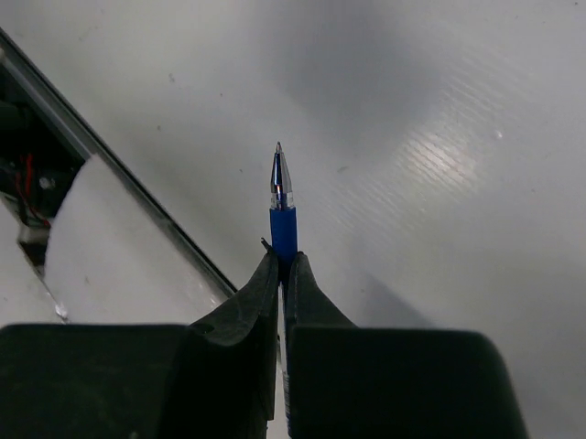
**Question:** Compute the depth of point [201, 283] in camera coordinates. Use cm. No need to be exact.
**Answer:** ~26 centimetres

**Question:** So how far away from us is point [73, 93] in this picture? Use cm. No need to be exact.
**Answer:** ~34 centimetres

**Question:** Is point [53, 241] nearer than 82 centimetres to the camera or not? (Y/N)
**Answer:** Y

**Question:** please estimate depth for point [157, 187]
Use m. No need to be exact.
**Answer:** ~0.29 metres

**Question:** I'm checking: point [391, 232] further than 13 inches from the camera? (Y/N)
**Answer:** N

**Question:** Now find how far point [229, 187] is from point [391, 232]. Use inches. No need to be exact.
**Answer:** ~5 inches

